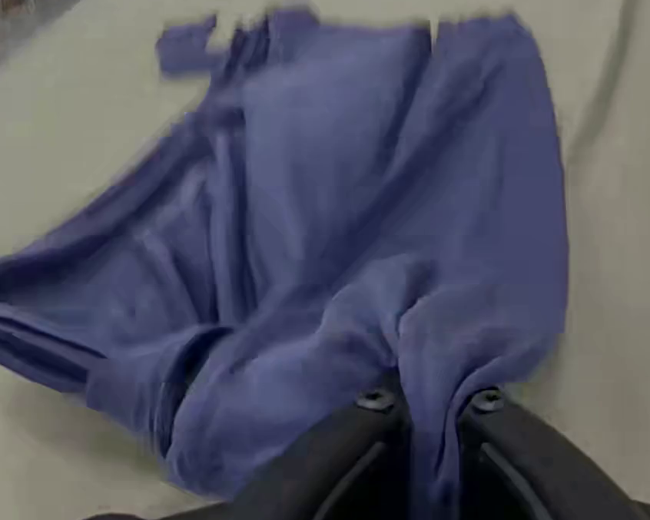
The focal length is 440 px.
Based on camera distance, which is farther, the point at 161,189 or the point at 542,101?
the point at 161,189

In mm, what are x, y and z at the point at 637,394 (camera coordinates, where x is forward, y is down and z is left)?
(155, 67, -133)

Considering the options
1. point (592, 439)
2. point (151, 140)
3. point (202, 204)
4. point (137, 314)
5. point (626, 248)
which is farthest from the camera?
point (151, 140)

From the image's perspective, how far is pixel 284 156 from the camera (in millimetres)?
275

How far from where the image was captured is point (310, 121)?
285 mm

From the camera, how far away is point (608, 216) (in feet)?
0.68

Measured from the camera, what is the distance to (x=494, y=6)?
38.4cm

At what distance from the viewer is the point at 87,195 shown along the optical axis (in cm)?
37.3

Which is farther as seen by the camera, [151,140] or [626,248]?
[151,140]

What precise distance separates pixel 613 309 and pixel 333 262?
0.15m

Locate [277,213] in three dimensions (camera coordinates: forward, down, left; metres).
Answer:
(0.259, -0.027, 0.028)

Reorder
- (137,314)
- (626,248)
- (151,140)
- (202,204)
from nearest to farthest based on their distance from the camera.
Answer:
(626,248)
(137,314)
(202,204)
(151,140)

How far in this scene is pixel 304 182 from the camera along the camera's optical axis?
26.0 centimetres

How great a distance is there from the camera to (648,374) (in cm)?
15.7

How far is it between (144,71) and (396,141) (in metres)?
0.42

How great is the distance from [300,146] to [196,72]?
0.26m

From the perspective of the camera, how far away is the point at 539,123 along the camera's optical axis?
249mm

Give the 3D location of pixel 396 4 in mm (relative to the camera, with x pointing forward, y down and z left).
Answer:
(442, -295, -73)

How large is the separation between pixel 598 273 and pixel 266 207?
19.3cm

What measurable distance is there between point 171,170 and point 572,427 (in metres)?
0.32

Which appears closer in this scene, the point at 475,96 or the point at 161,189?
the point at 475,96

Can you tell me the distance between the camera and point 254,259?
0.839 feet

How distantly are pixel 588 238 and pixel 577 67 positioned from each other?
0.589 feet
